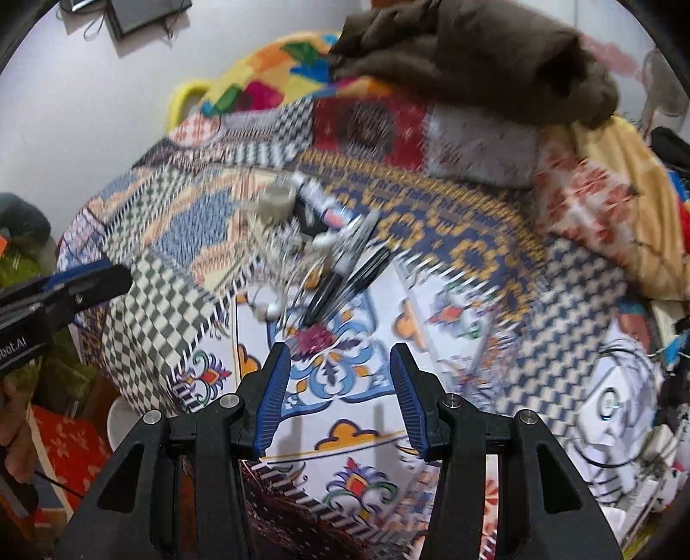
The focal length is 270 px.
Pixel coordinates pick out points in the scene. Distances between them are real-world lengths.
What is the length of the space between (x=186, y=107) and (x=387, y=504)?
60.62 inches

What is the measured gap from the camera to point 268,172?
1.055 feet

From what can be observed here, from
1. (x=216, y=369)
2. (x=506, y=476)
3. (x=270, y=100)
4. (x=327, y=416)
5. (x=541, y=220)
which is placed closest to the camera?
(x=506, y=476)

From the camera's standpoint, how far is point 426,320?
187 mm

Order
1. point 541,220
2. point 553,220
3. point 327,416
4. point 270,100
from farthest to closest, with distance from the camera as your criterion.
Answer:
point 270,100 > point 541,220 > point 553,220 > point 327,416

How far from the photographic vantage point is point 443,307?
190mm

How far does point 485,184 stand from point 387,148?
0.154 metres

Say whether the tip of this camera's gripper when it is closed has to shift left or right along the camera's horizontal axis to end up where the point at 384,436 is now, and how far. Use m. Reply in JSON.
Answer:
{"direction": "right", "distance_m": 0.030}

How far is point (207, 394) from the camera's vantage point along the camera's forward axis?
18.4 cm

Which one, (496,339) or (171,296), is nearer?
(496,339)

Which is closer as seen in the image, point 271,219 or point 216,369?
point 216,369

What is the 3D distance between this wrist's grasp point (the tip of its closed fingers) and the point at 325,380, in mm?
58

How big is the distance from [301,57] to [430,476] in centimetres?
87.1

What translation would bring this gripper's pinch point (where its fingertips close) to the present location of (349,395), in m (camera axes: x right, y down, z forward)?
(0.008, 0.039, 0.040)

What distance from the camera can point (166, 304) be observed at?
0.238 meters

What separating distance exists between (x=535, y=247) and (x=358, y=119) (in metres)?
0.313

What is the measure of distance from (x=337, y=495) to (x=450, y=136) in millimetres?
396

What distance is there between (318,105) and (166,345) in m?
0.419

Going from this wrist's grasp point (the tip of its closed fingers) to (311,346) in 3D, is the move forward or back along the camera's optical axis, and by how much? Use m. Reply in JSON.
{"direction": "forward", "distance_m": 0.063}

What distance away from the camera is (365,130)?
362mm

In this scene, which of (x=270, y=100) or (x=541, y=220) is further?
(x=270, y=100)

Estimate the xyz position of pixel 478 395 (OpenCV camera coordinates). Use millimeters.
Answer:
(112, 87, 176)

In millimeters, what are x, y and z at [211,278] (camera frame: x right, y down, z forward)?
(-125, -7, 245)

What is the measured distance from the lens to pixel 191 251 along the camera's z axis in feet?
0.892

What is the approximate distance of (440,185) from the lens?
0.848 feet

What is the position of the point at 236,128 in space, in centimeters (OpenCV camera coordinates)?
(-24.9, -38.8, 54.1)

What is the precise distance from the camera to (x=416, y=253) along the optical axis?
0.218m
